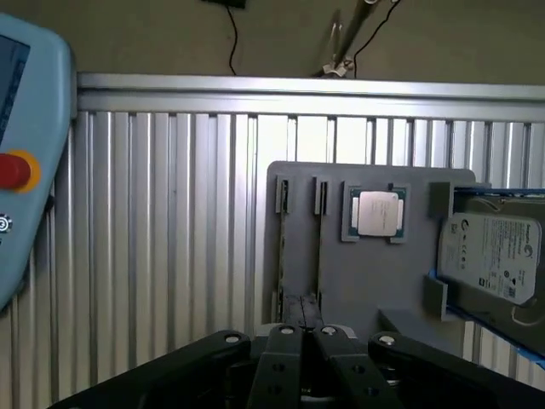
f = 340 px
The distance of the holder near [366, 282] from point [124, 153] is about 274 mm.
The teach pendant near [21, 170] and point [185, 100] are 155 mm apart.
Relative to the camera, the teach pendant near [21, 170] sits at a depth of 277 mm.
